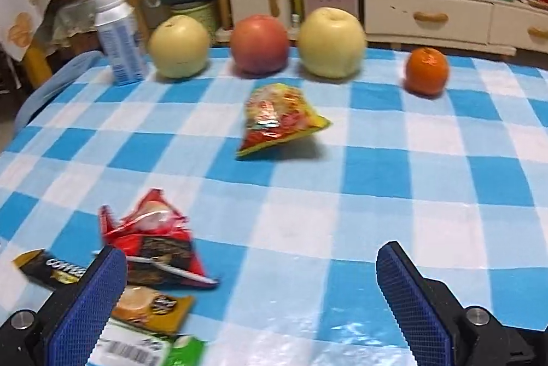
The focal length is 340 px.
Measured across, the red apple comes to 7.1 centimeters.
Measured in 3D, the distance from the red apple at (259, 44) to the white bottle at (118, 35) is 19.0 centimeters.
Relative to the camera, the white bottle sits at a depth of 40.1 centimeters.
